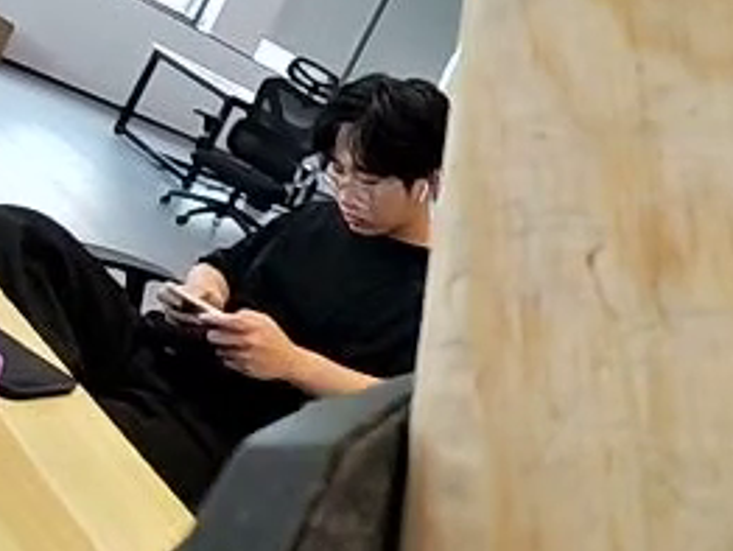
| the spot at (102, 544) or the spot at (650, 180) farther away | the spot at (102, 544) |
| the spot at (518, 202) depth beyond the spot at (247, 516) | 2 cm |
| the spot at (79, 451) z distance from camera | 78 cm |
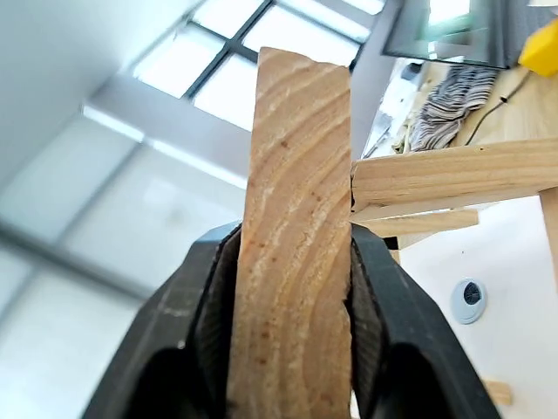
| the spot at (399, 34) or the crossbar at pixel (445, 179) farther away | the spot at (399, 34) |
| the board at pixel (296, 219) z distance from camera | 7 cm |
